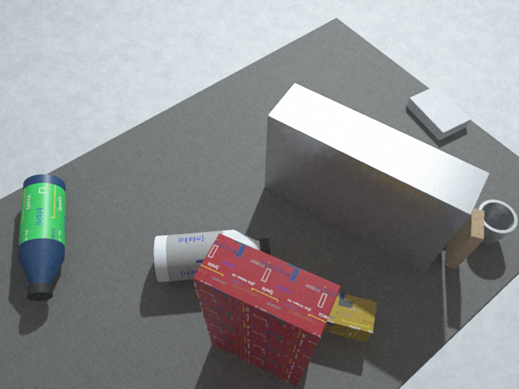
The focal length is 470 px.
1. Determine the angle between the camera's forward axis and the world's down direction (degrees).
32°
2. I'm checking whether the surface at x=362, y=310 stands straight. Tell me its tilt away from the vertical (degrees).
90°
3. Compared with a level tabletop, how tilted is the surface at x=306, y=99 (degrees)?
0°
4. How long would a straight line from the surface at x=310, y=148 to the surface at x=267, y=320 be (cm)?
24.8 cm
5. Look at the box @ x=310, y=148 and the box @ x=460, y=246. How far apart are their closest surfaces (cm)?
0.8 cm
